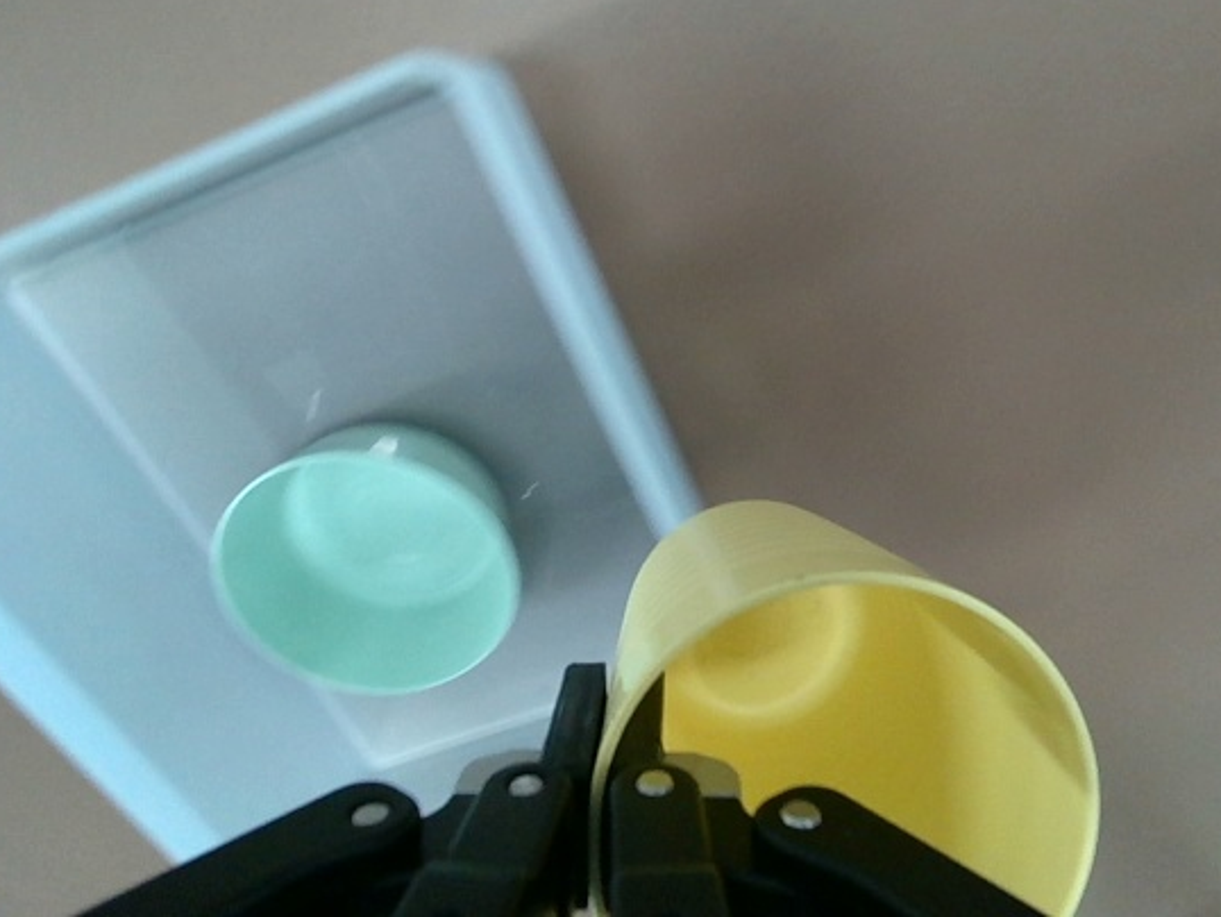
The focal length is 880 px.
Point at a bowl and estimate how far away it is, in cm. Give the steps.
Location: (368, 557)
Opposite edges: (245, 635), (499, 504)
Apparent size = √((499 − 245)² + (635 − 504)²) = 286 px
Actual size ≈ 12.0 cm
Distance = focal length × actual size / apparent size = 880 × 12.0 / 286 = 36.9 cm
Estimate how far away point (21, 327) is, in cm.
35.3
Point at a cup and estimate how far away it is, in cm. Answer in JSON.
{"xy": [865, 716], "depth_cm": 19.9}
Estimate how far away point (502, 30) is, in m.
0.312
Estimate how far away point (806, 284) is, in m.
0.357
